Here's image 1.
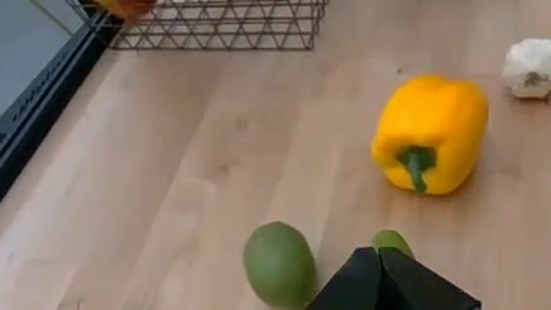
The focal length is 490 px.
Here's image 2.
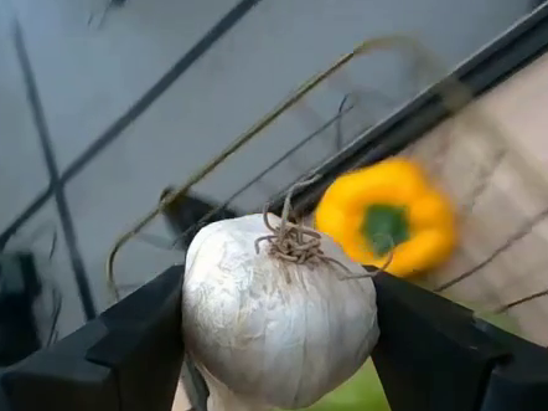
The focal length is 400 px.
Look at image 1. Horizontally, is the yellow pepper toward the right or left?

right

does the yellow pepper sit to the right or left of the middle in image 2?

right

